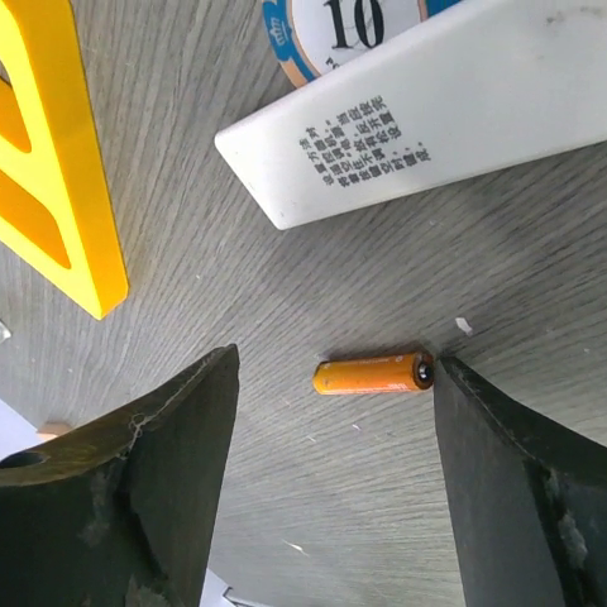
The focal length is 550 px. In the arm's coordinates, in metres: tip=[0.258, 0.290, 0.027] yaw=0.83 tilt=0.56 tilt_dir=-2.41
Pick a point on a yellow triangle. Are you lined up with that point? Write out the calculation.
Yellow triangle: pixel (1, 139)
Spot straight below the gripper: (364, 328)
Gap right in the picture ≈ -0.115 m
Gap up in the picture ≈ 0.036 m
Picture right, in the arm's axes = (cos(yaw), sin(yaw)) = (cos(0.83), sin(0.83)) = (0.675, 0.738)
Picture up, in the arm's axes = (-sin(yaw), cos(yaw)) = (-0.738, 0.675)
Move = gap right · picture right + gap up · picture up = -0.115 · (0.675, 0.738) + 0.036 · (-0.738, 0.675) = (-0.104, -0.061) m
Goal = tip + move = (0.258, 0.290) + (-0.104, -0.061) = (0.154, 0.229) m
Length of the move = √((-0.104)² + (-0.061)²) = 0.121 m
Lined up (within 0.02 m)? 0.121 ≥ 0.02, so no
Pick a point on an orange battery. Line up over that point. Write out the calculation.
Orange battery: pixel (388, 373)
Spot straight below the gripper: (364, 328)
Gap right in the picture ≈ 0.011 m
Gap up in the picture ≈ -0.006 m
Picture right, in the arm's axes = (cos(yaw), sin(yaw)) = (cos(0.83), sin(0.83)) = (0.675, 0.738)
Picture up, in the arm's axes = (-sin(yaw), cos(yaw)) = (-0.738, 0.675)
Move = gap right · picture right + gap up · picture up = 0.011 · (0.675, 0.738) + (-0.006) · (-0.738, 0.675) = (0.012, 0.004) m
Goal = tip + move = (0.258, 0.290) + (0.012, 0.004) = (0.270, 0.294) m
Length of the move = √(0.012² + 0.004²) = 0.013 m
Already lined up (within 0.02 m)? 0.013 < 0.02, so yes
